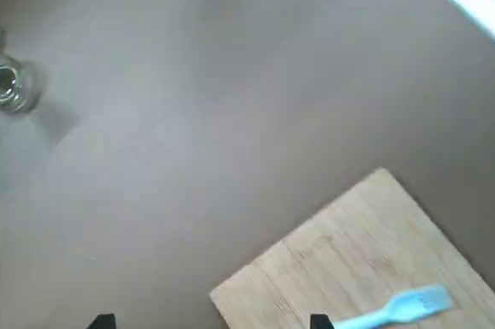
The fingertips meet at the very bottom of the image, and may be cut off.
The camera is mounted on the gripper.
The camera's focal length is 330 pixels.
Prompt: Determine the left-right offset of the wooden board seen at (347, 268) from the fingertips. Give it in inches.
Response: 5.0 inches right

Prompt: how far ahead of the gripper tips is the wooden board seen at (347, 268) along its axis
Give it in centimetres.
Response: approximately 18.5 centimetres

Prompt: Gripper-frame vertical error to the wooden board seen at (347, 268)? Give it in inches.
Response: 1.5 inches down

